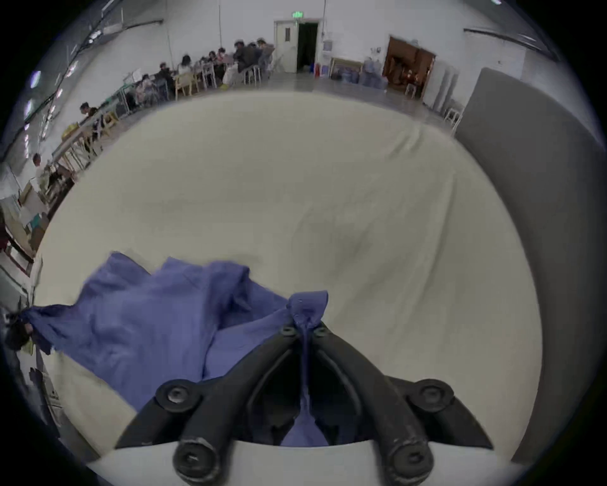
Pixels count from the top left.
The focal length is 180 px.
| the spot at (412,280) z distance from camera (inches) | 8.6 |
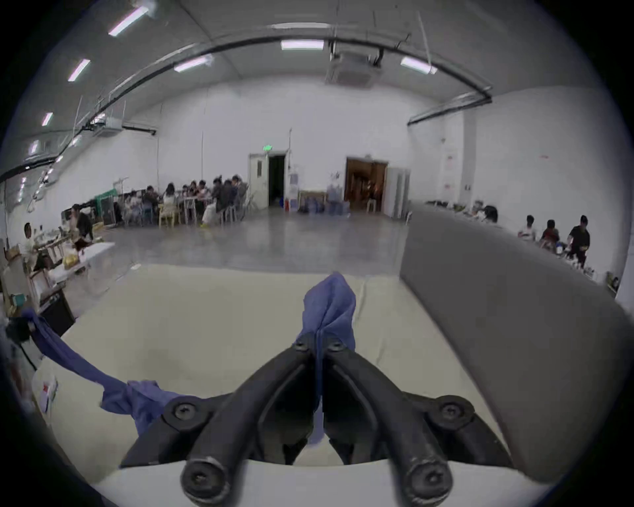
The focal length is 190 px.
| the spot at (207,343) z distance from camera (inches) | 24.0 |
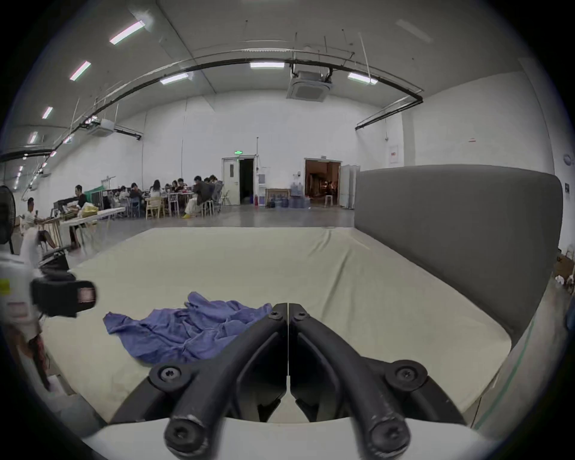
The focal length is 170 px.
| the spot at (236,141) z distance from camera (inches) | 247.8 |
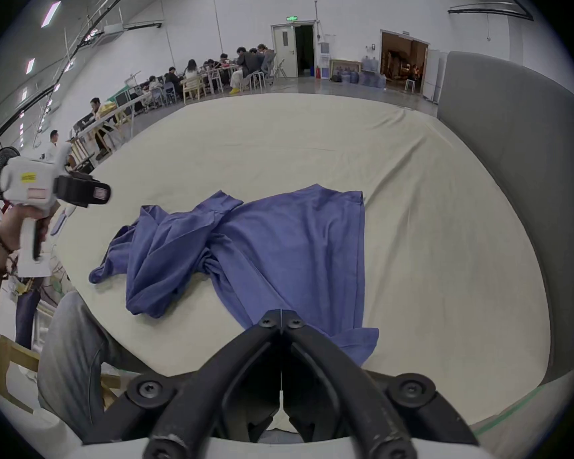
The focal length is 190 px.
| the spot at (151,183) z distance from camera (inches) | 18.4 |
